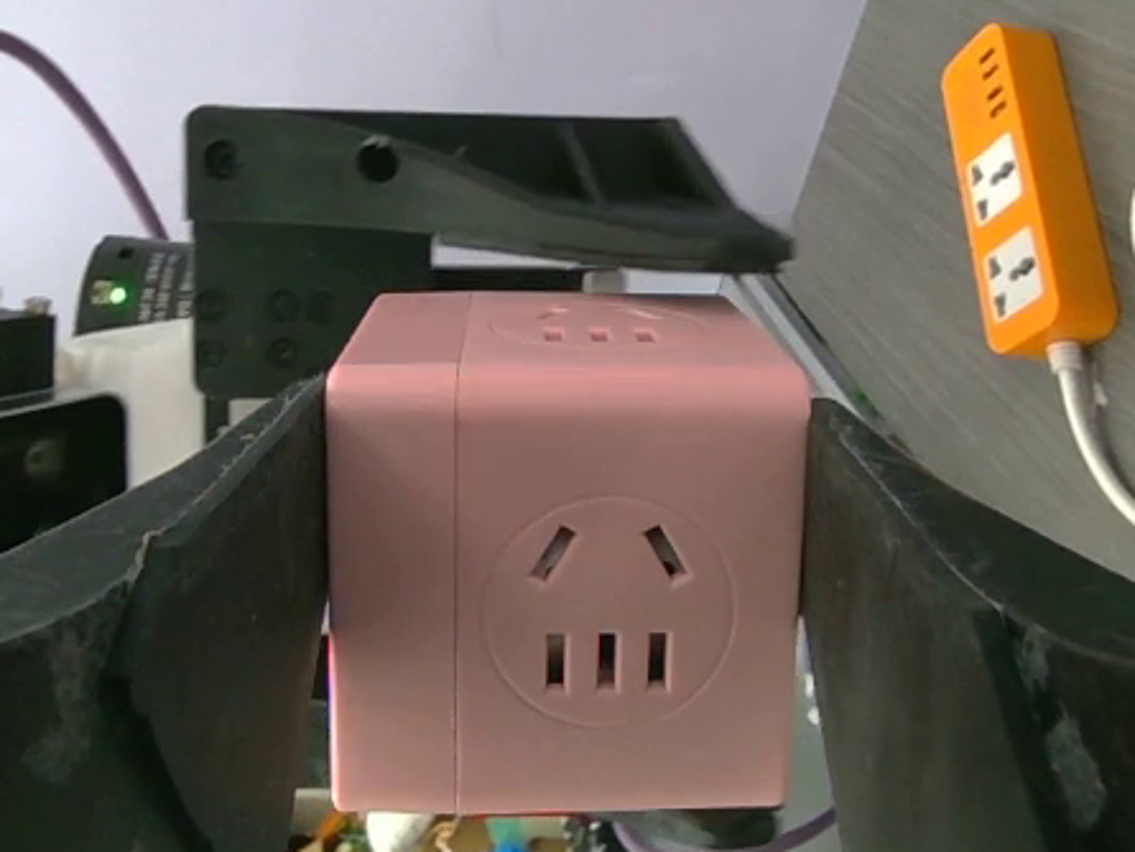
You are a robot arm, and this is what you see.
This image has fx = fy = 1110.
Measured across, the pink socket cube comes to 0.06 metres.
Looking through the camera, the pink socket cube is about 0.13 metres away.
